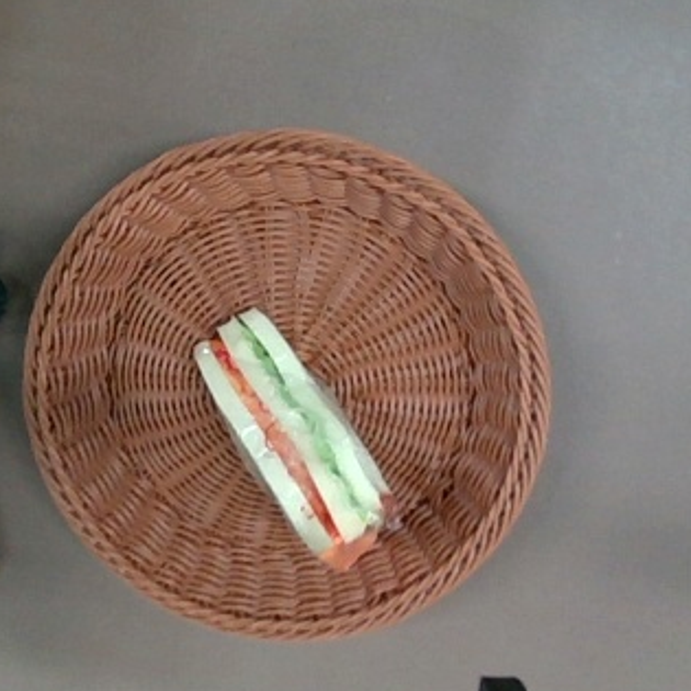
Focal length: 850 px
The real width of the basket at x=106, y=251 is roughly 291 millimeters.
